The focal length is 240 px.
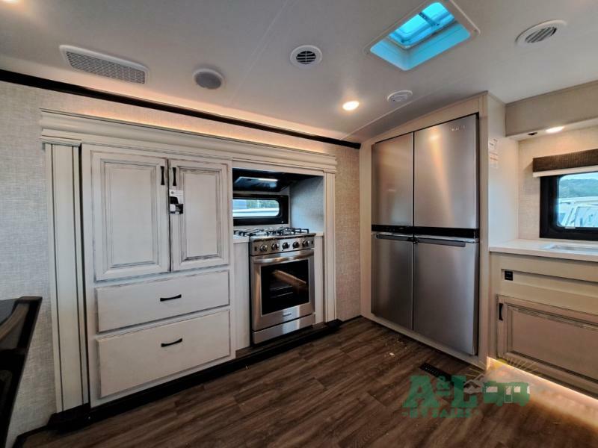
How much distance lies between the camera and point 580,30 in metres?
1.23

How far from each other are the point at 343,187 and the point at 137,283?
2.20 meters

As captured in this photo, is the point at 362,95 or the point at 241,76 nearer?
the point at 241,76

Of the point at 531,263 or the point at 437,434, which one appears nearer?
the point at 437,434

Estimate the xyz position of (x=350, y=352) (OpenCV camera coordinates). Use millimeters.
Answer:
(489, 1207, 2236)

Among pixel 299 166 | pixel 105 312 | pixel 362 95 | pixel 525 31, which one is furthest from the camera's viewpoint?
pixel 299 166

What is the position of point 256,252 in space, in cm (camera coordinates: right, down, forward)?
(-38, 25, 215)

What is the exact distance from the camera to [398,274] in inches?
97.3

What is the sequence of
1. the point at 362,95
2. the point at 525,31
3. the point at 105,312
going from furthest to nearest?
1. the point at 362,95
2. the point at 105,312
3. the point at 525,31

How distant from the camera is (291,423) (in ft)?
4.86

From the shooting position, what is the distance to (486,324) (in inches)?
75.4

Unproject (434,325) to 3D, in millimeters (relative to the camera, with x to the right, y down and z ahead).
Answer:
(1240, 932, 2170)

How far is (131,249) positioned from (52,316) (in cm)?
56

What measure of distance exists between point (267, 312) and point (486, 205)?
6.78ft

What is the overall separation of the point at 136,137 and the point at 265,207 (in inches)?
58.5

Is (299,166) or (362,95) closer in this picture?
(362,95)

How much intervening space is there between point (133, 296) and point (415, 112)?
2747 mm

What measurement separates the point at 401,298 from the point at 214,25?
261 cm

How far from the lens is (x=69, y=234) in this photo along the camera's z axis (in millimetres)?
1474

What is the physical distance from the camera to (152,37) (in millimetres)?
1227

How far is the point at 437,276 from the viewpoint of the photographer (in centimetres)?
213

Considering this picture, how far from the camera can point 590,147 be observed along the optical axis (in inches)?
76.0

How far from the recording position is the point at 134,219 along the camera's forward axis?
5.32ft
